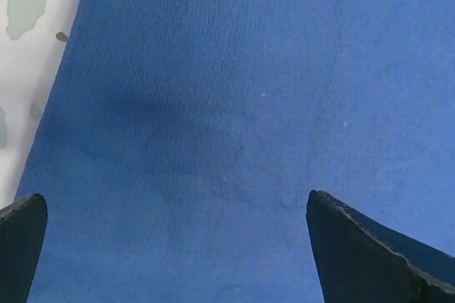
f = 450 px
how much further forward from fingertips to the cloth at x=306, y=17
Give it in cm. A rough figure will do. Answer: 7 centimeters
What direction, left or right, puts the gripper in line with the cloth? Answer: right
